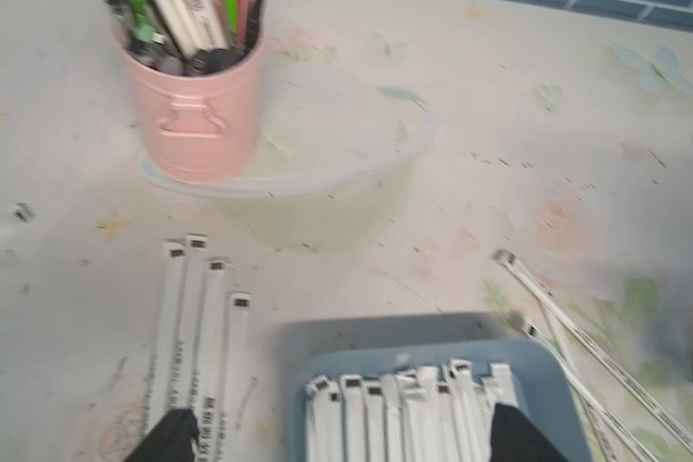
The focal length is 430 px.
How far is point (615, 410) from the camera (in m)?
0.33
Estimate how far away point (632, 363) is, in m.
0.35
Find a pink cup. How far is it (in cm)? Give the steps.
Pixel: (198, 113)
Endpoints: (139, 120), (258, 105)
Size in pixels = √((258 - 139)² + (120 - 105)²) = 120 px
Real size ≈ 8.2 cm
Depth = focal length × real size / size in pixels = 430 × 8.2 / 120 = 29.4 cm
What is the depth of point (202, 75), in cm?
26.6
